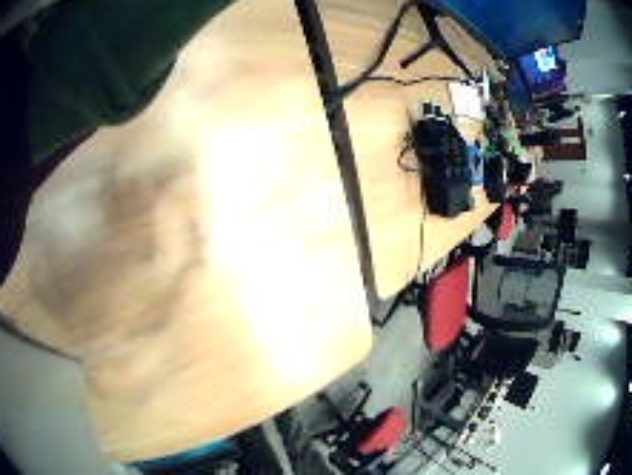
Operator: Which is farther away in this picture, the spot at pixel (167, 244) or the spot at pixel (321, 104)?
Robot: the spot at pixel (321, 104)
Operator: What's the camera depth reading for the spot at pixel (255, 250)?
Robot: roughly 20.3 centimetres
Operator: What is the depth value of the spot at pixel (238, 70)?
Robot: roughly 16.4 centimetres
